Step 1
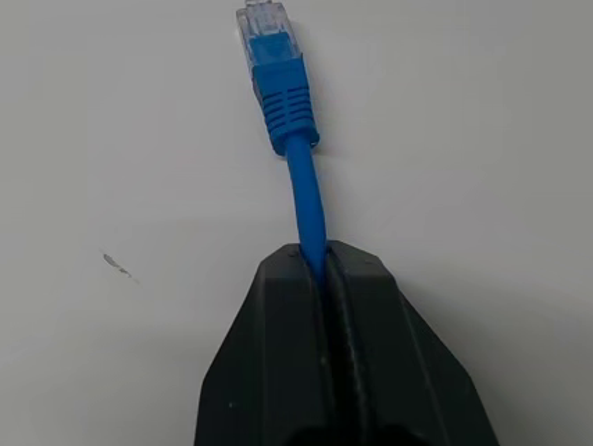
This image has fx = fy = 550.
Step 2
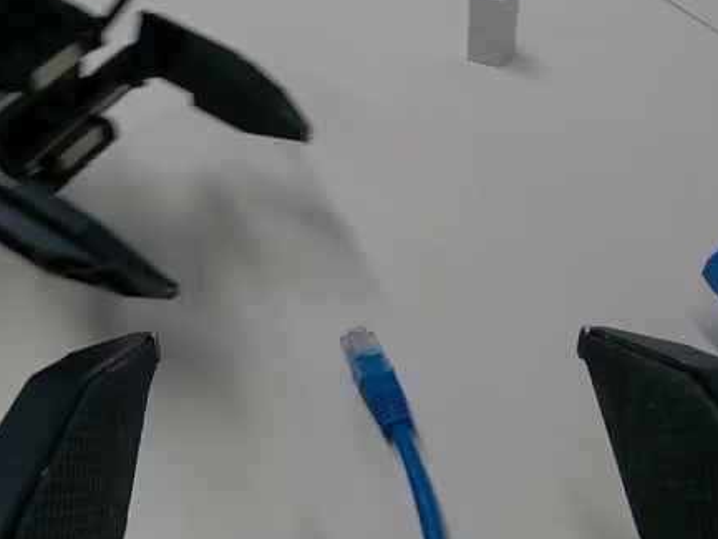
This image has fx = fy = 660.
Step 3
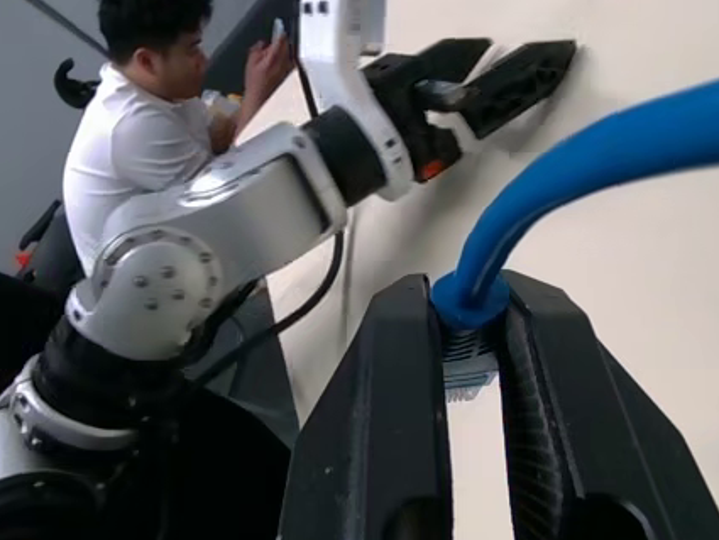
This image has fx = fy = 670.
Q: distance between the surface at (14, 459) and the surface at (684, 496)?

Approx. 32.7 cm

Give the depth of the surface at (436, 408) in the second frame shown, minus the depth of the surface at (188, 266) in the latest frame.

-8.5 cm

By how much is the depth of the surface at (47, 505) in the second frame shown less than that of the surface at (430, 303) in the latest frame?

2.4 cm

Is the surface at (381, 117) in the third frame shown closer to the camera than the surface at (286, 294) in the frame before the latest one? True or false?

False

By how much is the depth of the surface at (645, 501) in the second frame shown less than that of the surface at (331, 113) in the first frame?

2.9 cm

